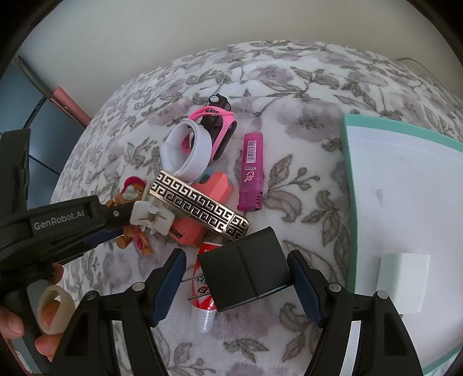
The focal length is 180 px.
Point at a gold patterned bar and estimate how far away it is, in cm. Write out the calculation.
Location: (200, 205)
Edges: (193, 218), (206, 195)
Span in the image = √((206 − 193)² + (218 − 195)²) = 26 px
Real span ≈ 1.9 cm
Depth = focal length × real span / span in the image = 180 × 1.9 / 26 = 13.2 cm
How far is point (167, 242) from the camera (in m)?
0.165
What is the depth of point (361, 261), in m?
0.104
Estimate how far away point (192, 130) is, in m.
0.161
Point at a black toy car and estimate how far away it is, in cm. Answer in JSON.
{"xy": [219, 101], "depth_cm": 17.6}
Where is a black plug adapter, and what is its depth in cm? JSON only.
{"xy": [246, 269], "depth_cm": 9.9}
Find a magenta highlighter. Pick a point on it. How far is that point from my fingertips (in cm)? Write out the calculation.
Where the fingertips would meet: at (236, 253), depth ≈ 12.9 cm
Magenta highlighter: at (251, 171), depth ≈ 15.1 cm
Ahead = object depth − fingertip depth = 15.1 − 12.9 = 2.2 cm
Right of the fingertips ≈ 1.4 cm
Down from the fingertips ≈ -6.5 cm
Total distance = √(ahead² + right² + down²) = √(2.2² + 1.4² + (-6.5)²) = 7.0 cm
